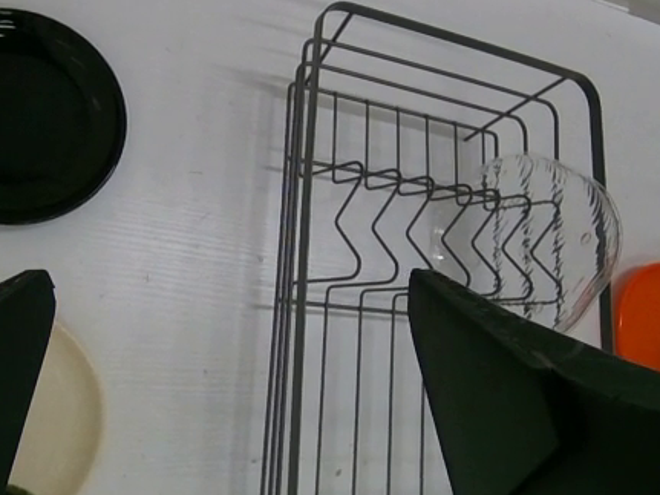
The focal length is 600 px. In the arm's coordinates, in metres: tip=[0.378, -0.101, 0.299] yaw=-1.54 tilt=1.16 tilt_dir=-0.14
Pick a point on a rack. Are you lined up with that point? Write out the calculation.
Rack: pixel (403, 104)
Where the gripper would land if lowered straight down: (89, 332)
Gap right in the image ≈ 0.262 m
Gap up in the image ≈ 0.203 m
Image right, in the arm's axes = (cos(yaw), sin(yaw)) = (cos(-1.54), sin(-1.54)) = (0.031, -1.000)
Image up, in the arm's axes = (-sin(yaw), cos(yaw)) = (1.000, 0.031)
Move = gap right * image right + gap up * image up = 0.262 * (0.031, -1.000) + 0.203 * (1.000, 0.031) = (0.211, -0.256) m
Goal = tip + move = (0.378, -0.101) + (0.211, -0.256) = (0.589, -0.357) m
Length of the move = sqrt(0.211^2 + (-0.256)^2) = 0.332 m
Lined up (within 0.02 m)? 0.332 >= 0.02, so no
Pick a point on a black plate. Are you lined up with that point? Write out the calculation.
Black plate: pixel (5, 109)
Where the gripper would land if lowered straight down: (89, 332)
Gap right in the image ≈ -0.067 m
Gap up in the image ≈ 0.147 m
Image right, in the arm's axes = (cos(yaw), sin(yaw)) = (cos(-1.54), sin(-1.54)) = (0.031, -1.000)
Image up, in the arm's axes = (-sin(yaw), cos(yaw)) = (1.000, 0.031)
Move = gap right * image right + gap up * image up = -0.067 * (0.031, -1.000) + 0.147 * (1.000, 0.031) = (0.145, 0.072) m
Goal = tip + move = (0.378, -0.101) + (0.145, 0.072) = (0.523, -0.029) m
Length of the move = sqrt(0.145^2 + 0.072^2) = 0.162 m
Lined up (within 0.02 m)? 0.162 >= 0.02, so no
